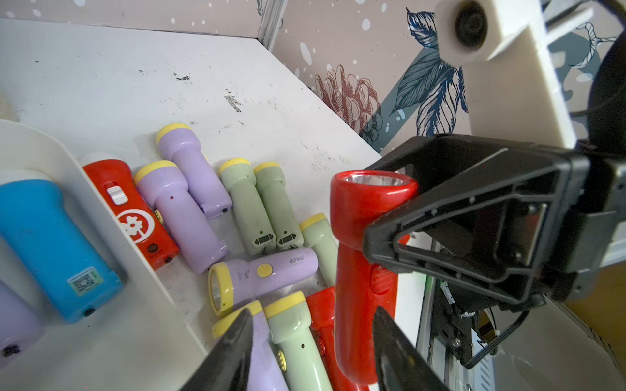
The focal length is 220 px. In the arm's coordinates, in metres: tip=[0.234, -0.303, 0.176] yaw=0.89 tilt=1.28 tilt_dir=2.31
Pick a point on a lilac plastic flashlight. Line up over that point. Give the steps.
Lilac plastic flashlight: at (161, 185)
Going straight down, the gripper lands at: (229, 371)
Error right in the picture ≈ -0.113 m
Error up in the picture ≈ 0.133 m
Picture right, in the arm's axes = (cos(yaw), sin(yaw)) = (cos(0.89), sin(0.89)) = (0.629, 0.777)
Picture up, in the arm's axes = (-sin(yaw), cos(yaw)) = (-0.777, 0.629)
Move = error right × picture right + error up × picture up = -0.113 × (0.629, 0.777) + 0.133 × (-0.777, 0.629) = (-0.174, -0.004) m
Target = tip + move = (0.234, -0.303) + (-0.174, -0.004) = (0.060, -0.307) m
Length of the move = √((-0.174)² + (-0.004)²) = 0.174 m
Lined up to begin with (within 0.02 m)? 0.174 ≥ 0.02, so no
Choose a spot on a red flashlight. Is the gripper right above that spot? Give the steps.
Red flashlight: at (366, 193)
Going straight down, the gripper lands at: (229, 371)
Error right in the picture ≈ 0.009 m
Error up in the picture ≈ 0.041 m
Picture right, in the arm's axes = (cos(yaw), sin(yaw)) = (cos(0.89), sin(0.89)) = (0.629, 0.777)
Picture up, in the arm's axes = (-sin(yaw), cos(yaw)) = (-0.777, 0.629)
Move = error right × picture right + error up × picture up = 0.009 × (0.629, 0.777) + 0.041 × (-0.777, 0.629) = (-0.026, 0.033) m
Target = tip + move = (0.234, -0.303) + (-0.026, 0.033) = (0.208, -0.270) m
Length of the move = √((-0.026)² + 0.033²) = 0.042 m
Lined up (within 0.02 m)? 0.042 ≥ 0.02, so no
